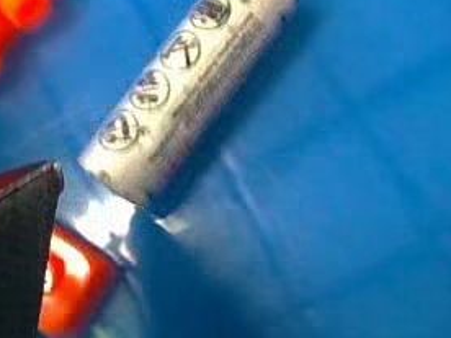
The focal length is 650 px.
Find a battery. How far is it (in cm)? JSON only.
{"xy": [196, 72], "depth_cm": 11.1}
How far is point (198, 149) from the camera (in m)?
0.12
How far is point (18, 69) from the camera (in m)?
0.13
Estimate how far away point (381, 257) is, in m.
0.11
